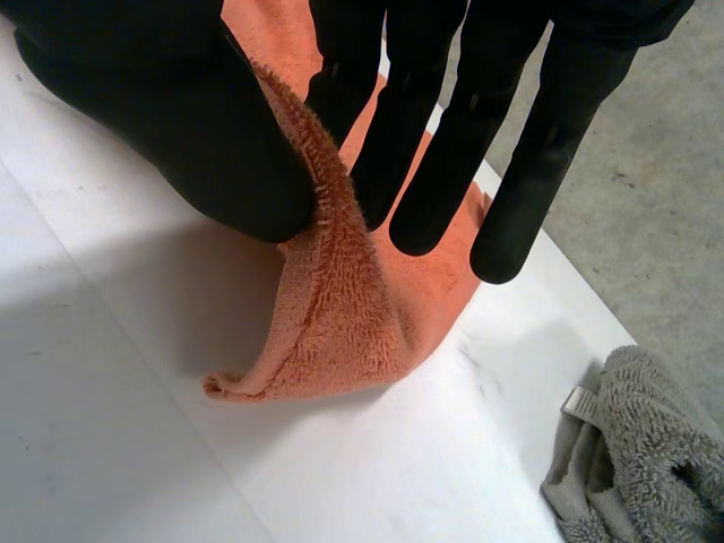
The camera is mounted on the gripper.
Operator: Answer this for the image: the spot at pixel (604, 519) closer to the camera than the spot at pixel (715, 238)?
Robot: Yes.
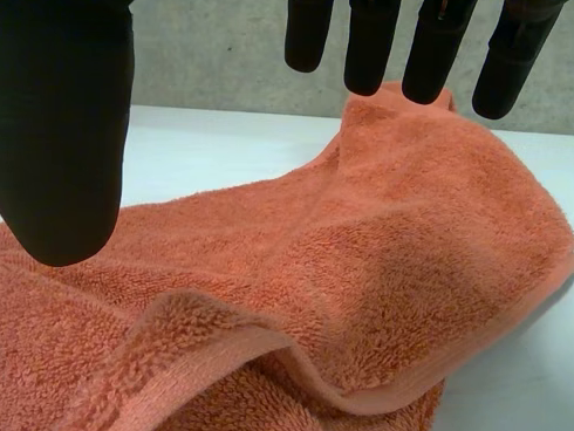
Operator: Answer this for the image: the spot at pixel (528, 93) closer to the camera than the spot at pixel (455, 383)?
Robot: No.
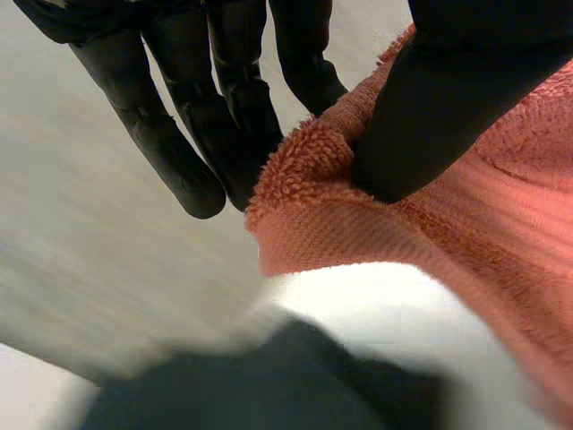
Operator: Answer this for the image: the spot at pixel (346, 76) closer to the camera than the spot at pixel (132, 222)?
Robot: No.
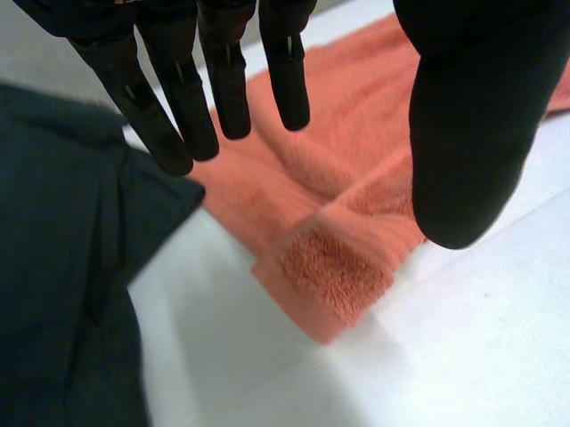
Operator: Answer this for the image: the spot at pixel (93, 297) closer to the camera than the spot at pixel (225, 181)?
Robot: Yes.
